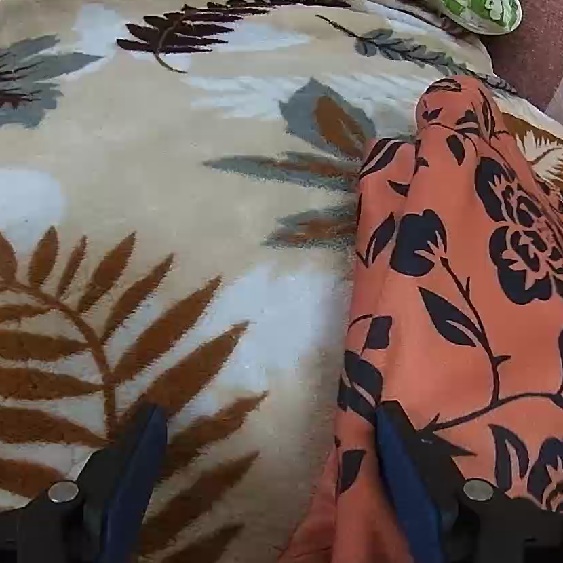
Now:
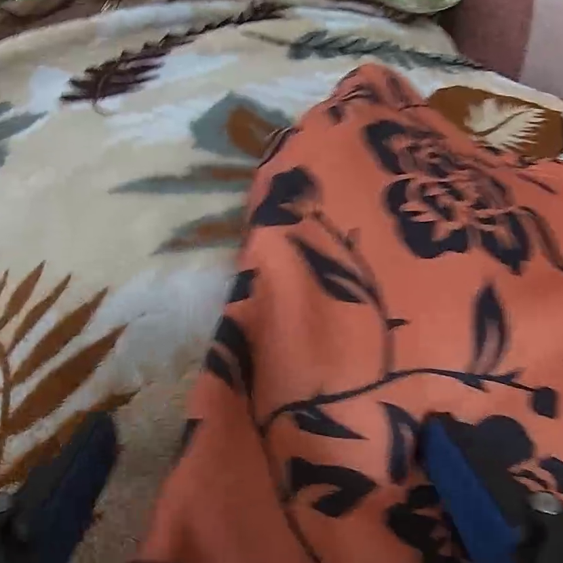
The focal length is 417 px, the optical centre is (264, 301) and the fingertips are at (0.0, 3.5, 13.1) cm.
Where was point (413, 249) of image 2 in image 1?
[511, 295]
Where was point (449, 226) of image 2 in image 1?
[535, 276]
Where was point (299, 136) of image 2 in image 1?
[429, 164]
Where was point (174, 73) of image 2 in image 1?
[246, 42]
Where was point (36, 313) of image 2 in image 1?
[135, 295]
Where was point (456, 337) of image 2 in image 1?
[549, 365]
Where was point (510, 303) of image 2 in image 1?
out of view
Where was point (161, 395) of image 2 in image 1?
[288, 399]
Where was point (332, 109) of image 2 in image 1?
[451, 139]
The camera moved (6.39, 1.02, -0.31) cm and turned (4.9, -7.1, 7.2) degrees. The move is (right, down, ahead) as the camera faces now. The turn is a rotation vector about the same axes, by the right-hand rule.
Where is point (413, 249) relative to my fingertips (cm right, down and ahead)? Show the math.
Match in image 1: (511, 295)
Lens distortion: too large to triangulate
Depth by eye ≈ 12.5 cm
Right of the camera ≈ 4.7 cm
Down from the camera ≈ -1.6 cm
Offset = (right, down, depth) - fingertips = (4.7, -1.6, 12.5) - (0.0, 3.5, 13.1) = (4.7, -5.1, -0.6) cm
Between the fingers? no
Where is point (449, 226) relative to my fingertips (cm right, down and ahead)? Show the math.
Match in image 1: (535, 276)
Lens distortion: too large to triangulate
Depth by eye ≈ 13.0 cm
Right of the camera ≈ 6.3 cm
Down from the camera ≈ -2.5 cm
Offset = (right, down, depth) - fingertips = (6.3, -2.5, 13.0) - (0.0, 3.5, 13.1) = (6.3, -6.0, -0.1) cm
Between the fingers? no
